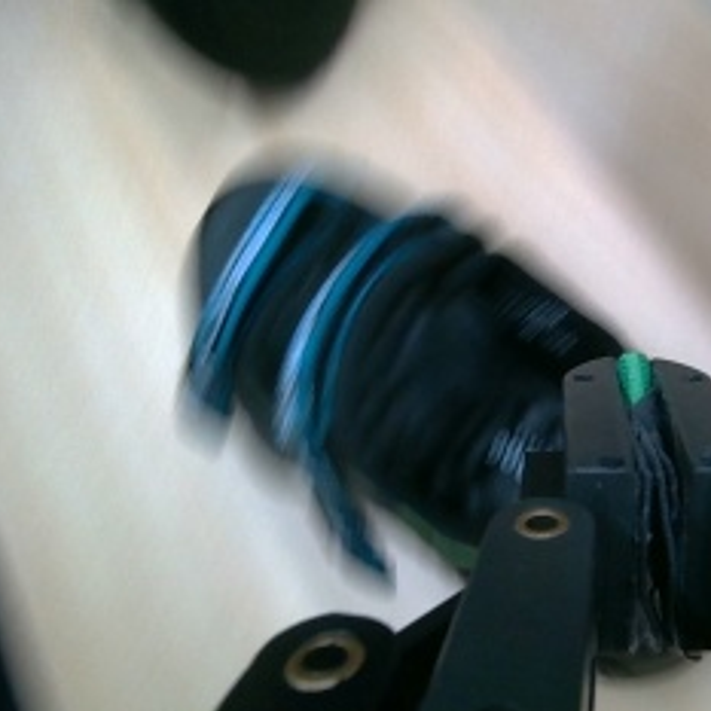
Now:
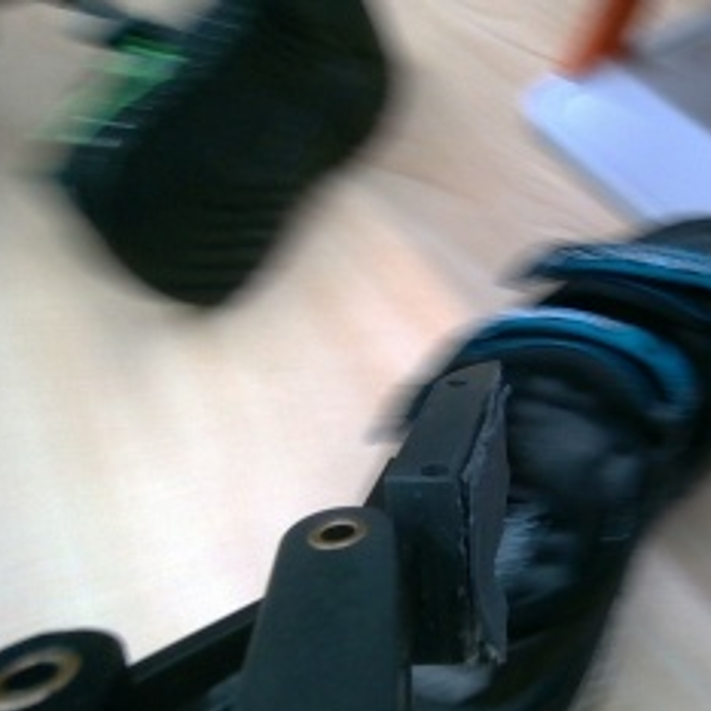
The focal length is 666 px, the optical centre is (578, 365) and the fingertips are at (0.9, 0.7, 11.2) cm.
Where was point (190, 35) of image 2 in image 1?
out of view
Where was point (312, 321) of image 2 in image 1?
[385, 114]
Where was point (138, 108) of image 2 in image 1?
out of view
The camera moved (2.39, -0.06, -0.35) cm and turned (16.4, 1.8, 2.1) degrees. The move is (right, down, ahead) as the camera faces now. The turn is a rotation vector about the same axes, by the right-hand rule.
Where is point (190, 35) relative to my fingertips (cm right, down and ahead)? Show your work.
In image 1: out of view, so can't triangulate
Estimated depth ≈ 24.2 cm
Right of the camera ≈ -14.3 cm
Down from the camera ≈ -12.2 cm
Offset = (right, down, depth) − fingertips = (-14.3, -12.2, 24.2) − (0.9, 0.7, 11.2) = (-15.2, -12.9, 13.0) cm
Between the fingers? no
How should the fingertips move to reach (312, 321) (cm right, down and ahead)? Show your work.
In image 1: (385, 114)
Lens distortion: small
Corrected for the turn = (385, 114) rotated by (-16.4, -1.8, -2.1) degrees = (369, 321)
Shift in x = 369 − 312 = 57 px
Pixels from centre = 369 − 578 = -209 px
Depth = (focal length × move right − pixels from centre × move ahead) / shift = (666 × 2.39 − (-209) × (-0.35)) / 57 = (1591.74 − 73.15) / 57 = 1518.59 / 57 = 26.6 cm
Right of the camera = (x − centre x) × depth / focal length = (312 − 578) × 26.6 / 666 = -10.6 cm
Down from the camera = (y − centre y) × depth / focal length = (321 − 365) × 26.6 / 666 = -1.8 cm
Offset = (right, down, depth) − fingertips = (-10.6, -1.8, 26.6) − (0.9, 0.7, 11.2) = (-11.5, -2.5, 15.4) cm
Between the fingers? no
